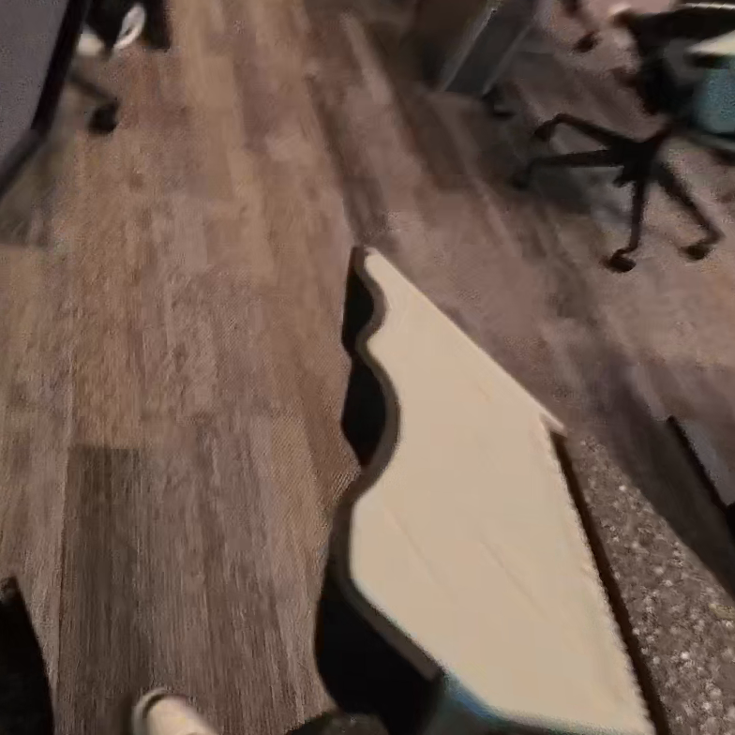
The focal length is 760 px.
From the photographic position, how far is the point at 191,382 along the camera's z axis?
5.039ft

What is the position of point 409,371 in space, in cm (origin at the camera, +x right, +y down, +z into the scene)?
(0.4, 0.0, 10.5)

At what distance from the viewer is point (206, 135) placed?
2069 mm

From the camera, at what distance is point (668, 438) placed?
2.119 m

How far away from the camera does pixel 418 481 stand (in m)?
0.088

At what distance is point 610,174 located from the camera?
2897 mm

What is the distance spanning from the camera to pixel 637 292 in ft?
8.140

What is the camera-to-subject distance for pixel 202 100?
2167mm

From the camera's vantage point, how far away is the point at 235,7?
8.528 feet

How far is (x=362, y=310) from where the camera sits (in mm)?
125
